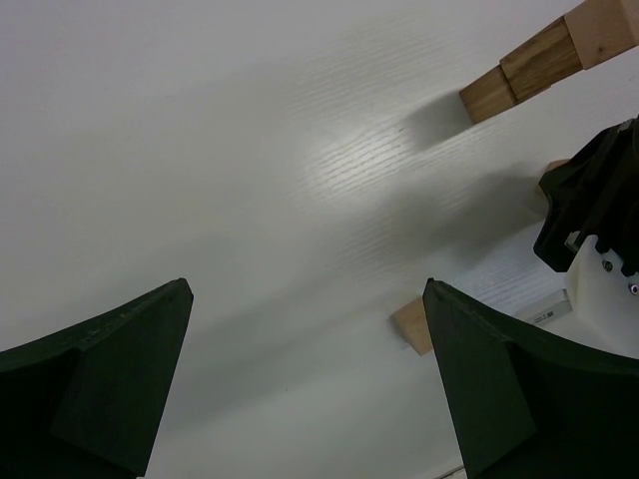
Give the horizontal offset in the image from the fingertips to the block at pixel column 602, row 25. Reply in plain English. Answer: Approximately 137 mm to the right.
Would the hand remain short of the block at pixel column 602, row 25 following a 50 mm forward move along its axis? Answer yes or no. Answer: Yes.
